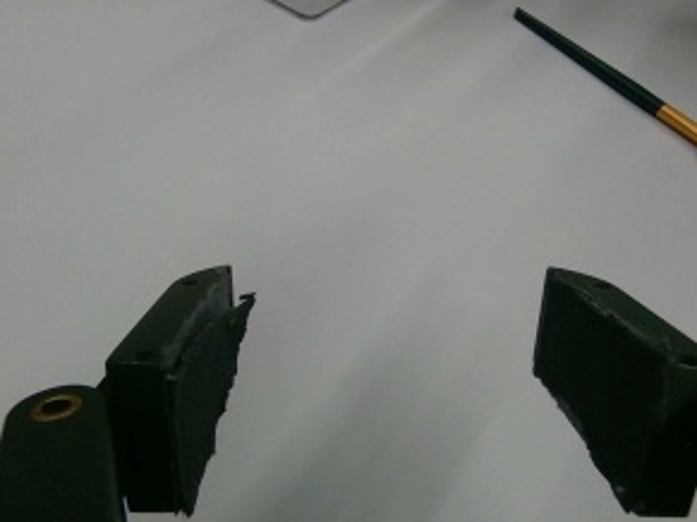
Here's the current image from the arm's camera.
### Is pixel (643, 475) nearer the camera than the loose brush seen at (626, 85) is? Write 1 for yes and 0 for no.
1

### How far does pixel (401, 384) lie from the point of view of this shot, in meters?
0.185

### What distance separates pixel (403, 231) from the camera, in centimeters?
22.3

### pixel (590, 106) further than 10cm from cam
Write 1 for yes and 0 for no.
1

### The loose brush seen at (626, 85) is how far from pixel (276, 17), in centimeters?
19.9

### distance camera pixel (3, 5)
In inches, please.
11.4

